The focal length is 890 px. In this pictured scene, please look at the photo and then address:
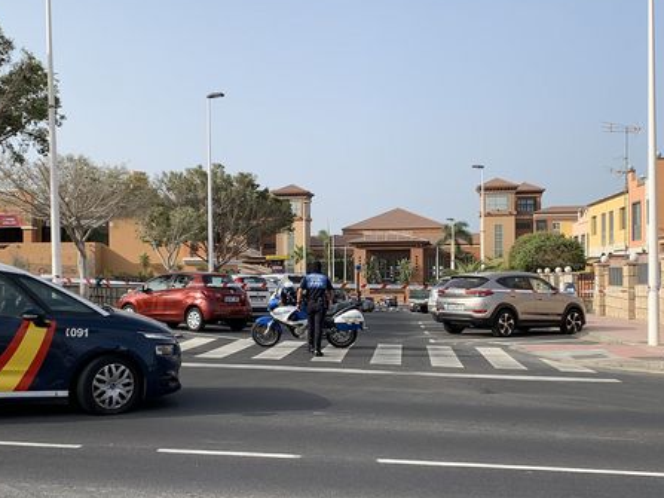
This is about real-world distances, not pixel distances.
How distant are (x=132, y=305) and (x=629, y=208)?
128 ft

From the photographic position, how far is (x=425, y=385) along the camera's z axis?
40.0ft

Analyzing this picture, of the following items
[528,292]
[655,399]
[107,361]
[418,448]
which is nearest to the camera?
[418,448]

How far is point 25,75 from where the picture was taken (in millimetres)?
26830

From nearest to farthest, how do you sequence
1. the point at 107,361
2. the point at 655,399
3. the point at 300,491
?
the point at 300,491 → the point at 107,361 → the point at 655,399

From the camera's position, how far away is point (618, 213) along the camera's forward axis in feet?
191

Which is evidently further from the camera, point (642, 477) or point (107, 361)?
point (107, 361)

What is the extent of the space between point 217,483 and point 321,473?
84cm

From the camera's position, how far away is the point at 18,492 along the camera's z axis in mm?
5905

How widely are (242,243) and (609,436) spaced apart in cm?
5079

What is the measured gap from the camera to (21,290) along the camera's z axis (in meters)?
9.02

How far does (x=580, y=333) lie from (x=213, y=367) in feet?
41.2

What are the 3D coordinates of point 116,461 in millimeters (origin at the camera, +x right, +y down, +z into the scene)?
(-1705, 1682, 6934)

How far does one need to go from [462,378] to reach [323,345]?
5.58m

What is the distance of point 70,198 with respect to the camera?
1838 inches

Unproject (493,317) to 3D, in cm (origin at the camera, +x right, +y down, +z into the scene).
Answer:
(406, 173, 2254)

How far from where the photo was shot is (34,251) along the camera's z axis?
60.1 meters

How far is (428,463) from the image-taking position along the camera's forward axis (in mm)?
7092

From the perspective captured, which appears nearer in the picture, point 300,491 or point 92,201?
point 300,491

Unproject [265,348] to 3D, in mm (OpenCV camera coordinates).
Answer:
(-1348, 2005, 17820)

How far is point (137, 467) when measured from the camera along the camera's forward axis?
22.1 ft

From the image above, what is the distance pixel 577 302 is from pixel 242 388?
1469cm
